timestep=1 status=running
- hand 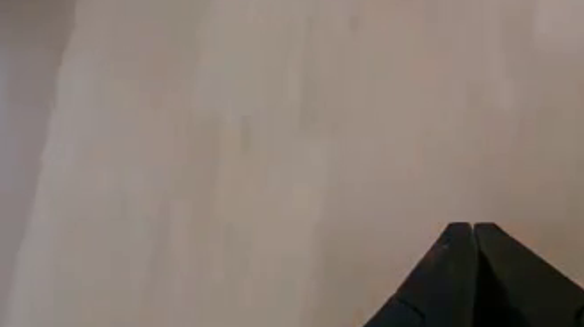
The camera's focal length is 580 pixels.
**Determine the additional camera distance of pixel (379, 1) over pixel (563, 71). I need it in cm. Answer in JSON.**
{"estimate_cm": 2}

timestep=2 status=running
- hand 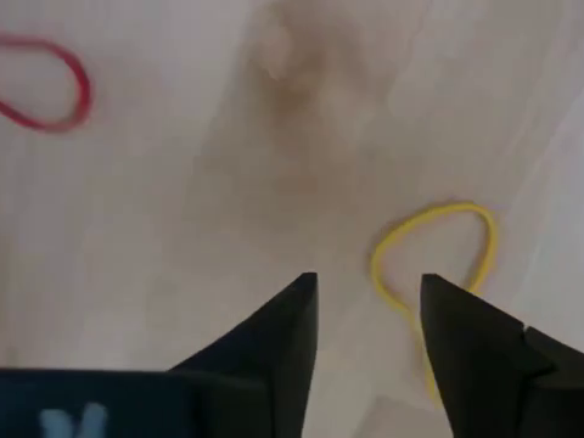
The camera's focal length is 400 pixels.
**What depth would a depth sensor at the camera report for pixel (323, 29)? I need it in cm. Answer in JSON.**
{"estimate_cm": 11}

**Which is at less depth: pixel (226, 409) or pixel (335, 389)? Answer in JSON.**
{"estimate": "pixel (226, 409)"}

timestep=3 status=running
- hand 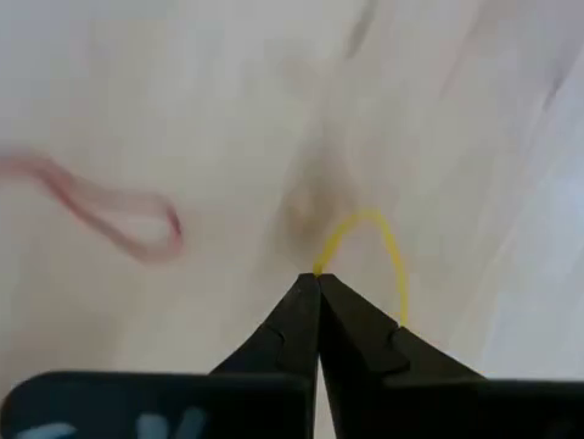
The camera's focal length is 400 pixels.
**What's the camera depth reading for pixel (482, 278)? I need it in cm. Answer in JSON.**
{"estimate_cm": 19}

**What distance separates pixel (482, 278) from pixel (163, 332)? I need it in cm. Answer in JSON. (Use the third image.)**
{"estimate_cm": 15}

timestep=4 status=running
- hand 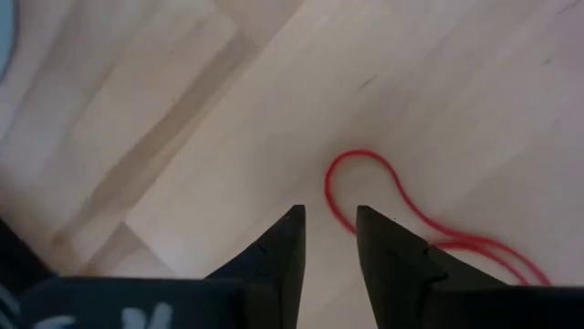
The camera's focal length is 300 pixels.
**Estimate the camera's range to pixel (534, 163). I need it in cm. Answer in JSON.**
{"estimate_cm": 10}

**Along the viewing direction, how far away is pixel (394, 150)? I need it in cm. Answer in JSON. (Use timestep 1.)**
{"estimate_cm": 14}

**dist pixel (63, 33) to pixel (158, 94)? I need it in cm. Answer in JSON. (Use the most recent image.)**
{"estimate_cm": 5}

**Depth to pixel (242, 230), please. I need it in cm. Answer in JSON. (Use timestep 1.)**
{"estimate_cm": 16}

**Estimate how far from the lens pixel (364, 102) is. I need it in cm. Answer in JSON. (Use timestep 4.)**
{"estimate_cm": 11}

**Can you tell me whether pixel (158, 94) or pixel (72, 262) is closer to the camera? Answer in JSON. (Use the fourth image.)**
{"estimate": "pixel (158, 94)"}

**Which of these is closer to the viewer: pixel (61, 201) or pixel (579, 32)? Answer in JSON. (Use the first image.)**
{"estimate": "pixel (579, 32)"}

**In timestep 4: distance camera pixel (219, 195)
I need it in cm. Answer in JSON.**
{"estimate_cm": 13}

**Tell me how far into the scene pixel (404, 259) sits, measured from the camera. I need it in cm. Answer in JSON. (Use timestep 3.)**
{"estimate_cm": 18}

